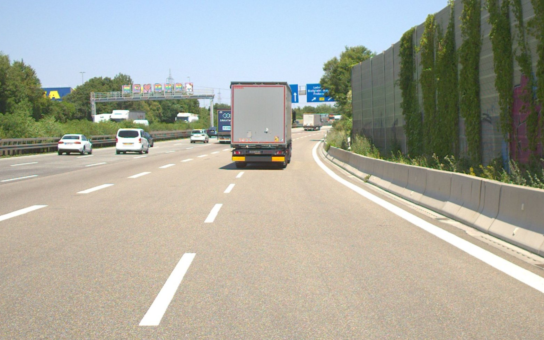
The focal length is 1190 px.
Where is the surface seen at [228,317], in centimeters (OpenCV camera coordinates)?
(-38, 126, 1021)

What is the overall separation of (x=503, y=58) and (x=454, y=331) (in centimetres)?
2057

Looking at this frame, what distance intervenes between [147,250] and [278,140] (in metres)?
36.9

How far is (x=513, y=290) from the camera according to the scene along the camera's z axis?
12060 mm

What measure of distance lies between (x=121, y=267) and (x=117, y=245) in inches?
113

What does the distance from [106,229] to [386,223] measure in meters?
5.10

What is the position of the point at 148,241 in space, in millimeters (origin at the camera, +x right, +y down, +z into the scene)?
(-1836, 1061, 17708)

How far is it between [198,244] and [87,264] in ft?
9.21

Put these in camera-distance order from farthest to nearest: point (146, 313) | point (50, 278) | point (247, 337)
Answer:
point (50, 278) → point (146, 313) → point (247, 337)

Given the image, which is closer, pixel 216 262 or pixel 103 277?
pixel 103 277

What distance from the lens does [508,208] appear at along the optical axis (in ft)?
62.0

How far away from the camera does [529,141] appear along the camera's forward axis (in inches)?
1042

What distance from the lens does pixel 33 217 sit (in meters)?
23.1

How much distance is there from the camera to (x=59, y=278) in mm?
13144

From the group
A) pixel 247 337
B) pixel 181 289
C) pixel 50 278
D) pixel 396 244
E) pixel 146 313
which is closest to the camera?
pixel 247 337

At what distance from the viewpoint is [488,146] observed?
3097 cm

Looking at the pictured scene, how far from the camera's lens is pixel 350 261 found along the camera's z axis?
586 inches

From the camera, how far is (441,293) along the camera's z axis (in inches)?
467

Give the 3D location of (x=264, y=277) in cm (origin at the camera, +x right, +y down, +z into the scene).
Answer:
(-9, 119, 1333)

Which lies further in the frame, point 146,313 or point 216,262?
point 216,262

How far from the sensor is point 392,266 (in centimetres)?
1435

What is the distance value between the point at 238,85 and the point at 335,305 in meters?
42.0

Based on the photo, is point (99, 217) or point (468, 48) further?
point (468, 48)
